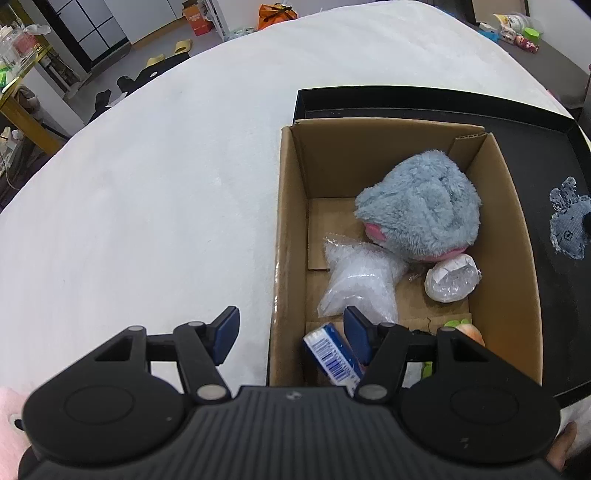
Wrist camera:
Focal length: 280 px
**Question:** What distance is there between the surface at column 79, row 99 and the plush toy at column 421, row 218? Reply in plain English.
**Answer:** The distance of the surface at column 79, row 99 from the plush toy at column 421, row 218 is about 2811 millimetres.

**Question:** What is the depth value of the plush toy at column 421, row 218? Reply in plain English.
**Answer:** The plush toy at column 421, row 218 appears at a camera distance of 158 millimetres.

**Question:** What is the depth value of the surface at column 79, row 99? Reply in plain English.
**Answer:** The surface at column 79, row 99 is at a depth of 1666 millimetres.

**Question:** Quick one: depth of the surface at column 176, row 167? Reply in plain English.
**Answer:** Along the camera's viewing axis, the surface at column 176, row 167 is 329 millimetres out.

